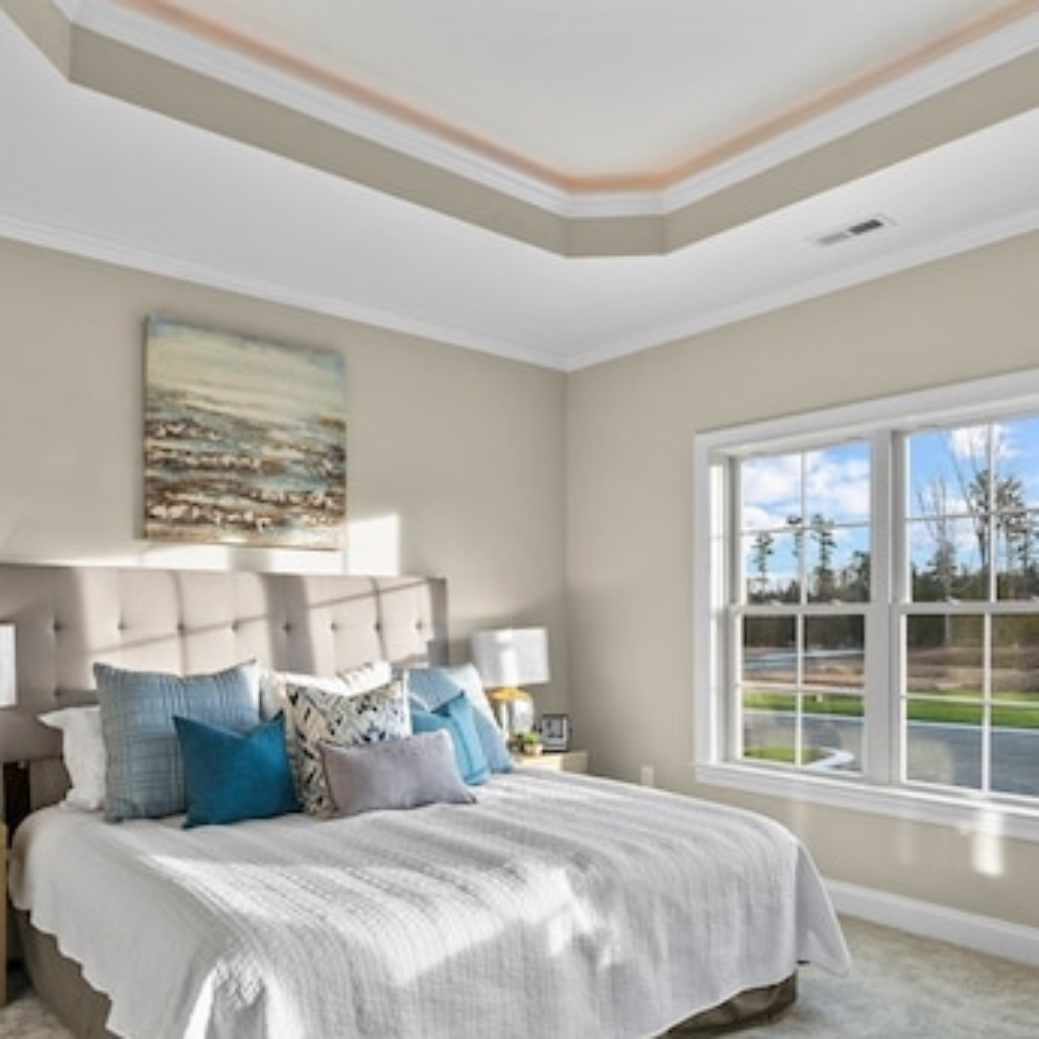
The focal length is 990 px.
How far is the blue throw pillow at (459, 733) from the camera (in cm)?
359.4
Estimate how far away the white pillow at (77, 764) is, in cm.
322.9
